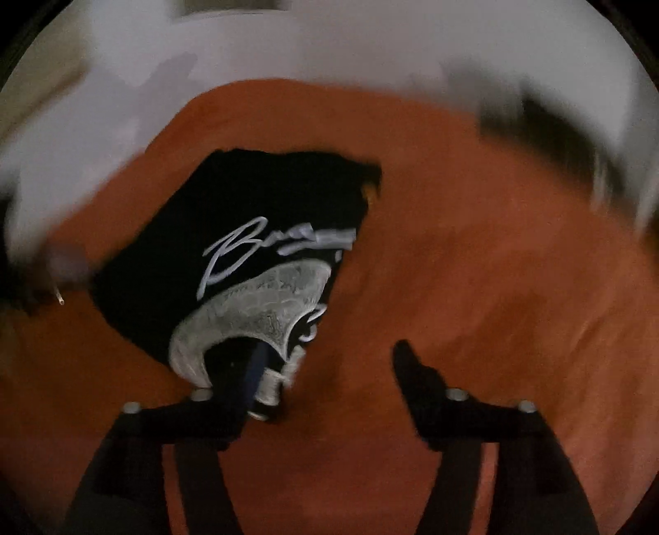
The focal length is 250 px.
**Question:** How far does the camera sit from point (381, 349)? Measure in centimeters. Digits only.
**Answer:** 20.3

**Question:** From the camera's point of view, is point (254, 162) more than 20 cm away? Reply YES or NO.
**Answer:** YES

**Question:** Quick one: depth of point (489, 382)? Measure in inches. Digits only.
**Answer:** 6.8

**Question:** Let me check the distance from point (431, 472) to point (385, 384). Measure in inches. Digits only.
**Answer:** 3.3

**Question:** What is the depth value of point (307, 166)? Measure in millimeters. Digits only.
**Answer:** 320

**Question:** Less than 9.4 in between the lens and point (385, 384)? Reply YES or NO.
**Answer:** YES

